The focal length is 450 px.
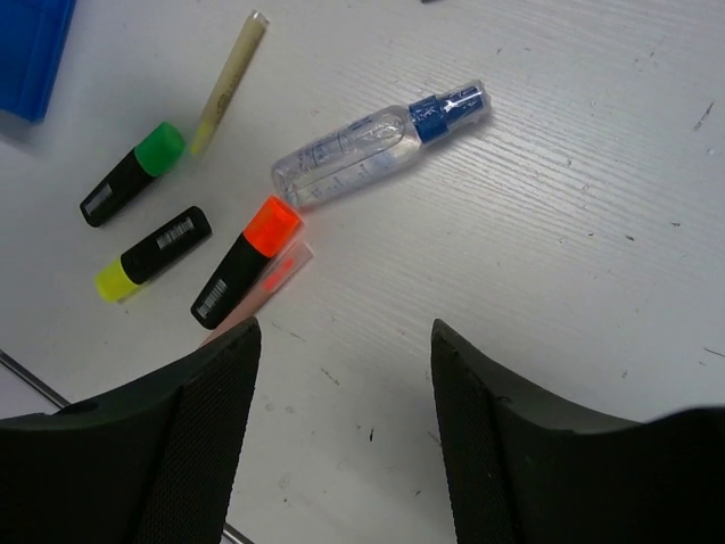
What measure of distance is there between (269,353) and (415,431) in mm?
113

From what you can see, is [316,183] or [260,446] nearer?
[316,183]

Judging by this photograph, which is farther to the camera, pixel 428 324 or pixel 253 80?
pixel 253 80

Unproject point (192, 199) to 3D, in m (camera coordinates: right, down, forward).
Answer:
(-0.125, -0.053, 0.328)

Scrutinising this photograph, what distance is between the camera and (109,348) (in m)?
0.360

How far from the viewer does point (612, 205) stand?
0.783 feet

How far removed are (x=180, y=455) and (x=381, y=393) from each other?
0.212m

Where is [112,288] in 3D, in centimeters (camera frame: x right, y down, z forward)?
(-19.1, 1.3, 33.8)

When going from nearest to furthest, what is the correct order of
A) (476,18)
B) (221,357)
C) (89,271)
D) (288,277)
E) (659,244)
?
(221,357), (659,244), (476,18), (288,277), (89,271)

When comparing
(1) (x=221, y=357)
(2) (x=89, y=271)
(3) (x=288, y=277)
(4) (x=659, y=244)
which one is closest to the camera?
(1) (x=221, y=357)

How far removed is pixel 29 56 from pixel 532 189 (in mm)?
390

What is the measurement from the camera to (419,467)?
0.279 meters

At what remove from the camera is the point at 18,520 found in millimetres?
49

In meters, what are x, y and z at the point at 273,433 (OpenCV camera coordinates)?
(-0.063, 0.114, 0.312)

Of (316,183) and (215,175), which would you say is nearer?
(316,183)

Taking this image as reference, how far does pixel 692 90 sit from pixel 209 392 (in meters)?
0.266

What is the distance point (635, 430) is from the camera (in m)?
0.041

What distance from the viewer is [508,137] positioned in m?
0.255

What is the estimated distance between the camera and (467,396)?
3.81 inches

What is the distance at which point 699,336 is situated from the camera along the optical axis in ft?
0.746

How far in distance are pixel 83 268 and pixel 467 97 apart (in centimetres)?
32.6

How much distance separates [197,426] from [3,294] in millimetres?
422

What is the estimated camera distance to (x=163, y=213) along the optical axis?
1.104ft
